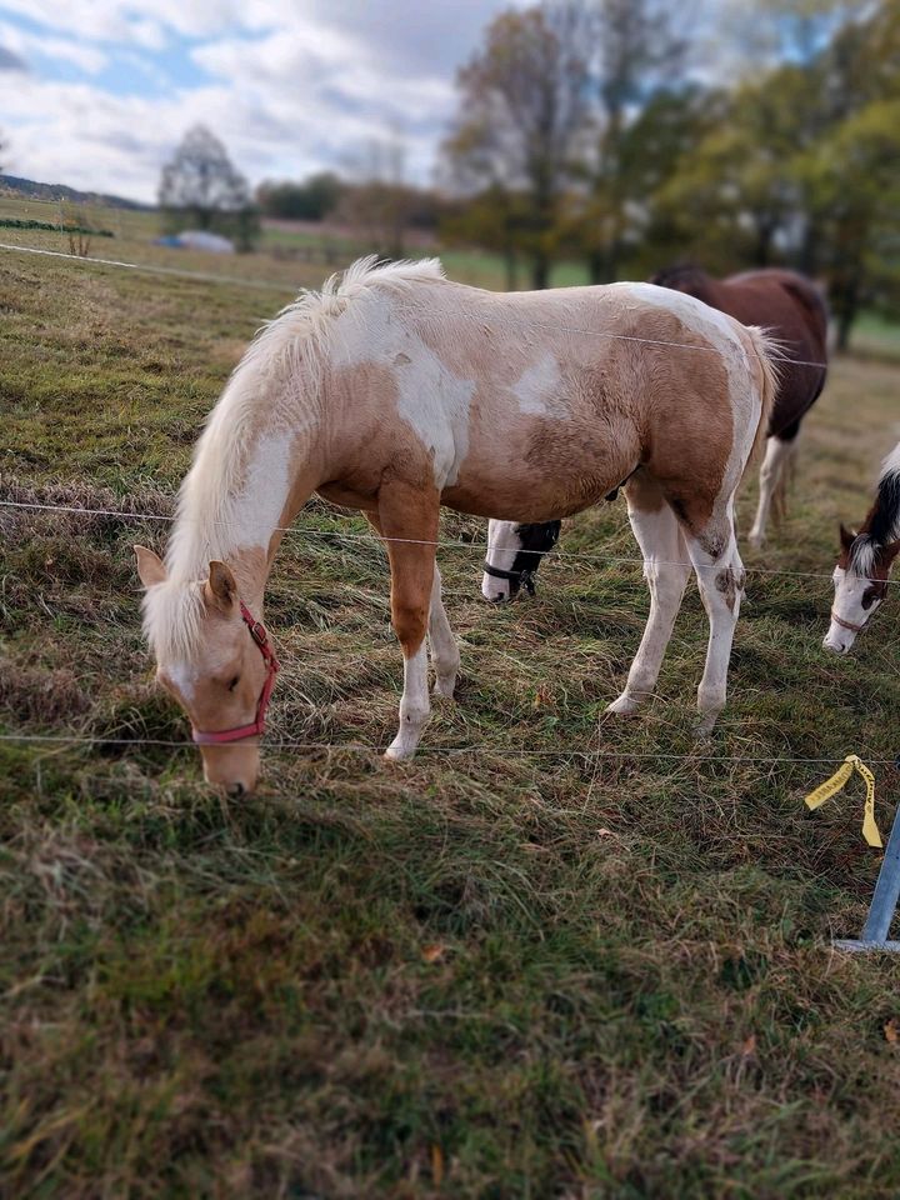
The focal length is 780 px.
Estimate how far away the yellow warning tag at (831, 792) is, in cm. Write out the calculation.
Opposite edges: (820, 784), (881, 848)
Real size ≈ 34.3 cm
Size in pixels = √((881 − 820)² + (848 − 784)²) = 88 px
Distance = focal length × real size / size in pixels = 780 × 34.3 / 88 = 304.0 cm
